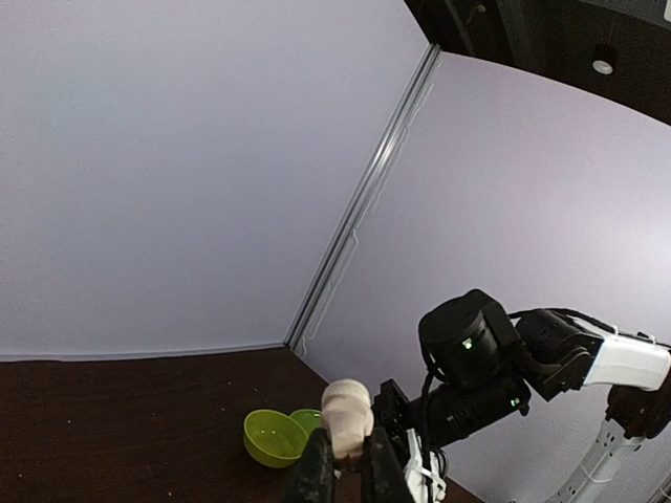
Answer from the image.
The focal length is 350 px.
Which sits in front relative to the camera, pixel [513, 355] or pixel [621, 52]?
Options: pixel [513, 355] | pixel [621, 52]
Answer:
pixel [513, 355]
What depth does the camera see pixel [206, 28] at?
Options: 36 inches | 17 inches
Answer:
17 inches
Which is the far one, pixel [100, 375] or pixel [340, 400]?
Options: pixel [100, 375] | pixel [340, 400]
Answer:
pixel [100, 375]
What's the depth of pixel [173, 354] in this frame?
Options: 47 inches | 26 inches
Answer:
26 inches
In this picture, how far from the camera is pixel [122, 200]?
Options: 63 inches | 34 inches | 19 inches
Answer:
19 inches
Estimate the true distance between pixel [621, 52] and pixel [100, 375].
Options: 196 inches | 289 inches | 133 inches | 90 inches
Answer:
133 inches
